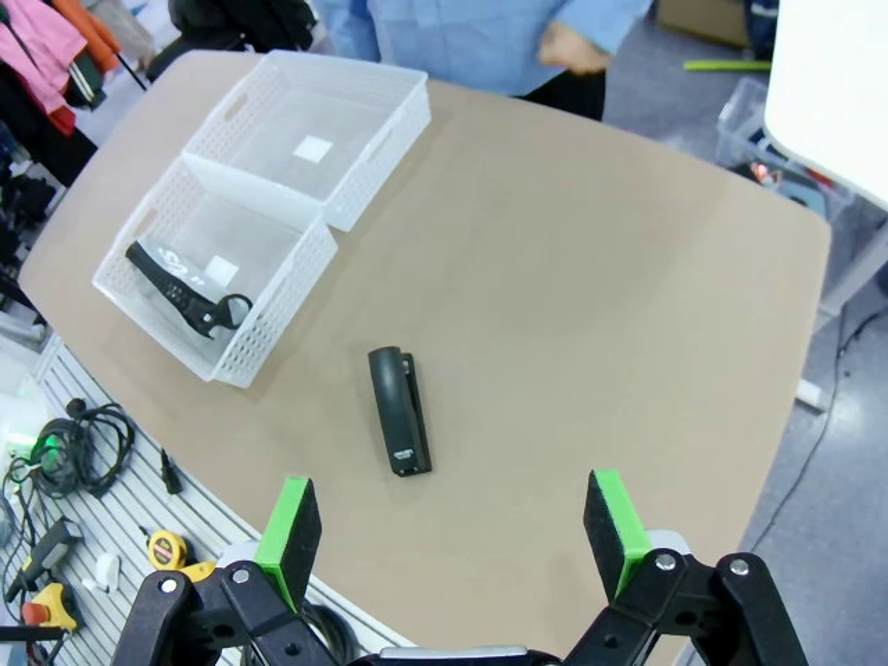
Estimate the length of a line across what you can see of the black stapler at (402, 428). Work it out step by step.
True size: about 11.6 cm
Opposite edges: (389, 347), (410, 474)
Size in the image = sqrt((410 - 389)^2 + (474 - 347)^2) = 129 px
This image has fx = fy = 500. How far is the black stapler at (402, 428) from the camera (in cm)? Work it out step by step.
Depth = focal length * true size / size in the image = 500 * 11.6 / 129 = 45.0 cm
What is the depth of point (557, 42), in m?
0.530
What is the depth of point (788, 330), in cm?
42.7
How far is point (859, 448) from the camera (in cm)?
109.9
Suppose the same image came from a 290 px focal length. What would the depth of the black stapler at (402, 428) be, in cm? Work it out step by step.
Depth = focal length * true size / size in the image = 290 * 11.6 / 129 = 26.1 cm
